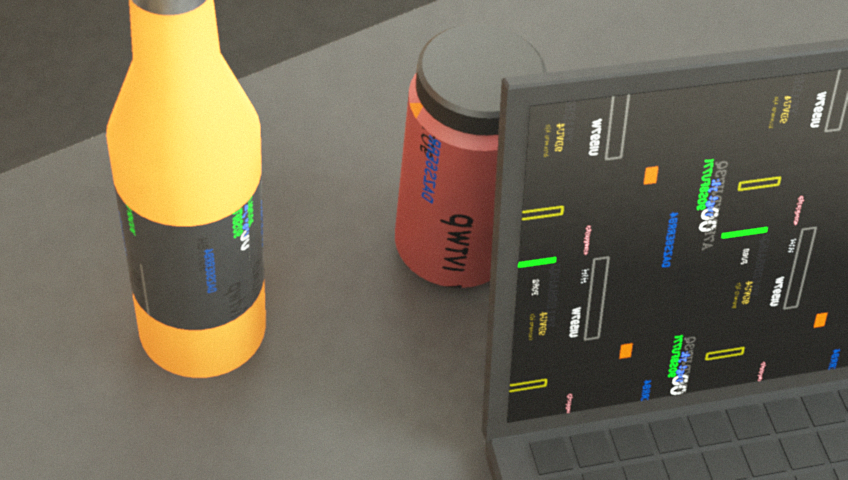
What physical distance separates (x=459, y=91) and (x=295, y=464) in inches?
7.14

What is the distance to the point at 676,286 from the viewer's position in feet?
1.867

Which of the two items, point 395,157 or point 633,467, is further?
point 395,157

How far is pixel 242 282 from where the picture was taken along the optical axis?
57.7 cm

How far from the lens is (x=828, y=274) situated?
58.7 centimetres

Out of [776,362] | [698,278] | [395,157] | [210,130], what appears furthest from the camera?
[395,157]

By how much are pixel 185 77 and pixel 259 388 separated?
0.612ft

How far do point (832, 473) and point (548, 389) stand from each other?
0.136 m

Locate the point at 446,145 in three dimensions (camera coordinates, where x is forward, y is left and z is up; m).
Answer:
(0.577, -0.010, 0.041)

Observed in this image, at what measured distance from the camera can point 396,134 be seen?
722 mm

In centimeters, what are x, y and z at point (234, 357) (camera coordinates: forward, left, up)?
(61.7, 8.8, -5.4)

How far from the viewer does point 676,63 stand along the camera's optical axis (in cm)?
50.3

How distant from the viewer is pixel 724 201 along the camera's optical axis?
54.6 cm

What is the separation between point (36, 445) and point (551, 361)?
23.1 cm

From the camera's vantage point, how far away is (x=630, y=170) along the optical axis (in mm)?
525

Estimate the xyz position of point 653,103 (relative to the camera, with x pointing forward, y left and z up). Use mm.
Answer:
(508, -87, 52)

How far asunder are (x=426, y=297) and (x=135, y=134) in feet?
0.662

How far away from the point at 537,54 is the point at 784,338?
0.561ft

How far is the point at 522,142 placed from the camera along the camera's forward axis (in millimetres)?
504

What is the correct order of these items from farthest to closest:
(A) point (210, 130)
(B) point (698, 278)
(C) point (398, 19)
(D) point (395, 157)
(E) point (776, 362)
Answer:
(C) point (398, 19) > (D) point (395, 157) > (E) point (776, 362) > (B) point (698, 278) > (A) point (210, 130)

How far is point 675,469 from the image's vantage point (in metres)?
0.596
